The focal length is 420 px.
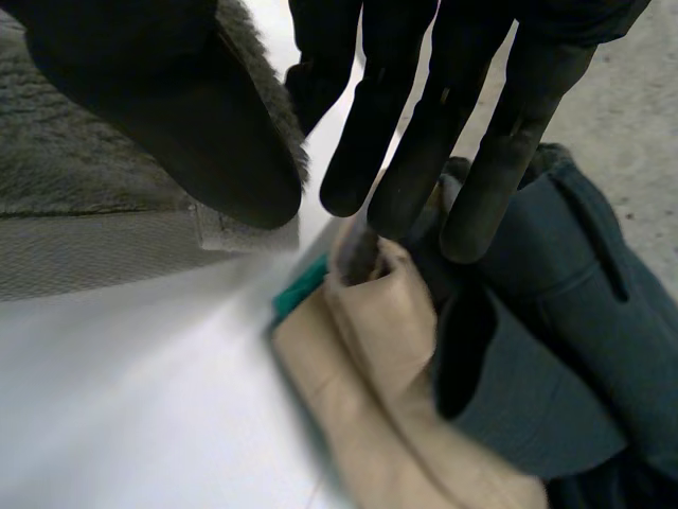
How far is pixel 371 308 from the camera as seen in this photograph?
5.98 inches

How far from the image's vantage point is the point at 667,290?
53.9 centimetres

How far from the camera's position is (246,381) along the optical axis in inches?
7.46

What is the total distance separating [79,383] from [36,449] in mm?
21

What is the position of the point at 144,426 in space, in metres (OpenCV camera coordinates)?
(-0.067, 0.062, 0.146)

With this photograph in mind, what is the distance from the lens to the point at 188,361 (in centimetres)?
17.0

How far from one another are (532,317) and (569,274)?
0.066 feet

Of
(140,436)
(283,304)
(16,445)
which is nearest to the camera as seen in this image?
(16,445)

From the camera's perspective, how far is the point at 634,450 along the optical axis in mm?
154

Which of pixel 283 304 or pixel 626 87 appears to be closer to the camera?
pixel 283 304

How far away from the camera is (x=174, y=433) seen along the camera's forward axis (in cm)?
15.3

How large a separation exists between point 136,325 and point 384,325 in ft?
0.306

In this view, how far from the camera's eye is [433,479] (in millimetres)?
177

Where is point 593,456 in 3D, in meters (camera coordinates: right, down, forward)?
(0.096, 0.076, 0.153)

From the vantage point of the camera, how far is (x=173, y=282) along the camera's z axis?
0.584 ft

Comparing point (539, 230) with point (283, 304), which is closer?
point (539, 230)

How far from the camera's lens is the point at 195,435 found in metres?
0.160

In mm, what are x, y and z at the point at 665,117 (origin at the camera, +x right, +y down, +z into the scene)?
(374, -151, 467)

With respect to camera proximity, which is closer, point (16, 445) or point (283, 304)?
point (16, 445)

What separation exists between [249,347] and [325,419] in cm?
4.9

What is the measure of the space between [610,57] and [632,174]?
0.140 meters

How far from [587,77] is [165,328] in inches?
20.77

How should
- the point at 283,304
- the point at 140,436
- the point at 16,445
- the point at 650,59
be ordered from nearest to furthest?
the point at 16,445 → the point at 140,436 → the point at 283,304 → the point at 650,59
